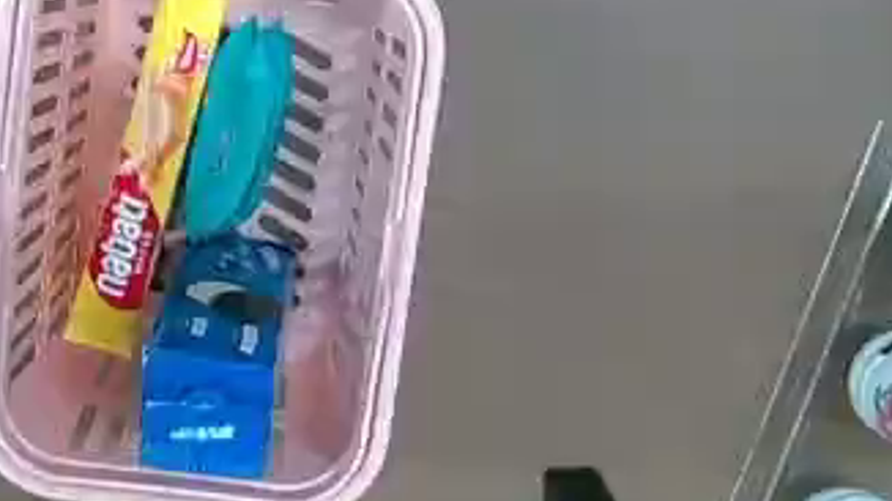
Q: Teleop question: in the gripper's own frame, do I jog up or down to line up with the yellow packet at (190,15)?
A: Up.
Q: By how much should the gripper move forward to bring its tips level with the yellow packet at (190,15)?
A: 37.5 centimeters.
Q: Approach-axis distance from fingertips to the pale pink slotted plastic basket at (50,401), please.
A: 37.8 centimeters.
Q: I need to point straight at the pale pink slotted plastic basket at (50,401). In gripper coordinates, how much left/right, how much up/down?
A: Left: 12.2 centimeters, down: 14.5 centimeters.
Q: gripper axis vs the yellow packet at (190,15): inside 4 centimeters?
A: No.
